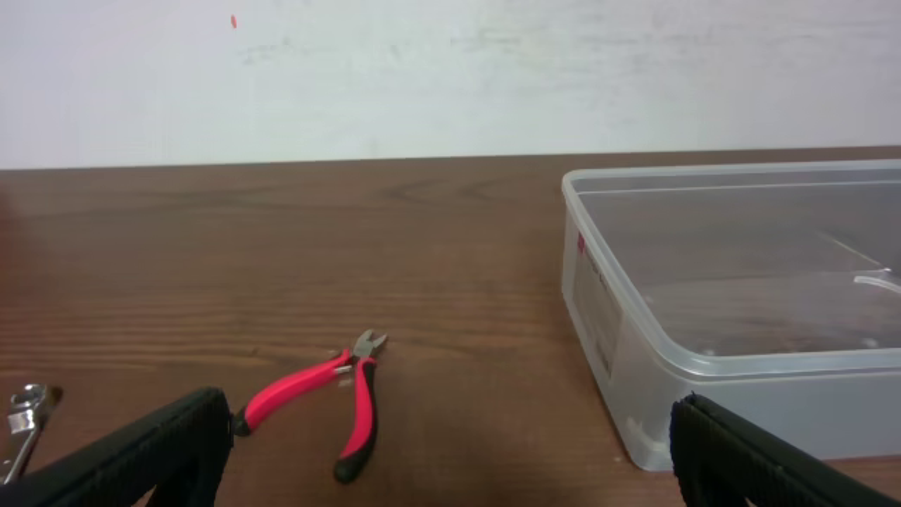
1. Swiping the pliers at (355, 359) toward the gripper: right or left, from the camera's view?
right
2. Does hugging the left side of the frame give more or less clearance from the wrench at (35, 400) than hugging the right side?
less
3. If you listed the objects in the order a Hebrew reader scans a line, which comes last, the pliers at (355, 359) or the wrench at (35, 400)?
the wrench
